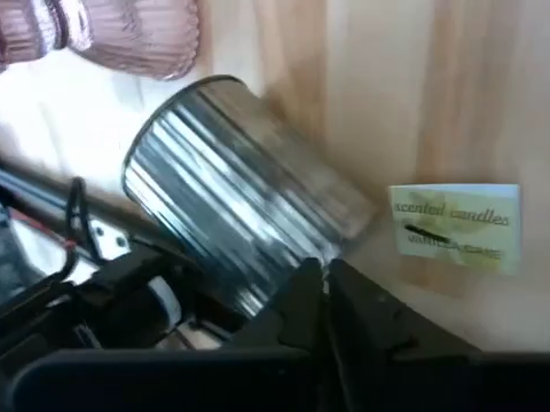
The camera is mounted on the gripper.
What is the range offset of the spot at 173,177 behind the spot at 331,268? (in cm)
Around 6.8 centimeters
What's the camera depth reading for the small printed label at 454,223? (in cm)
Around 17.6 centimeters
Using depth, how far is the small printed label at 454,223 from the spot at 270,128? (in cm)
Around 9.9 centimeters
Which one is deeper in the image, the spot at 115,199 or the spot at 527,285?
The spot at 115,199
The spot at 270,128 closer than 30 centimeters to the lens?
Yes
